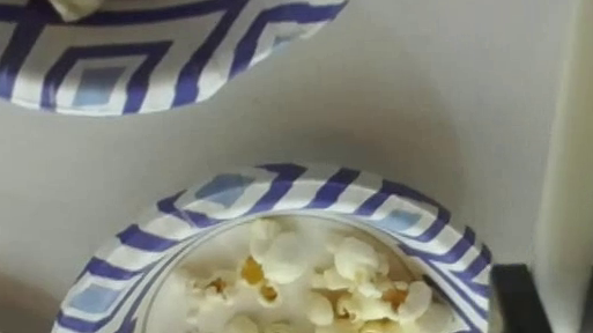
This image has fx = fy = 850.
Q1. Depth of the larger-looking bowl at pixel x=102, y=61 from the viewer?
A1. 0.23m

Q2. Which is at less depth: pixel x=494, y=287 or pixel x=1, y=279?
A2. Pixel x=494, y=287

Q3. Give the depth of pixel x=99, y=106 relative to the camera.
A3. 0.23m

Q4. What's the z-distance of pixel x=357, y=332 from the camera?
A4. 0.29m

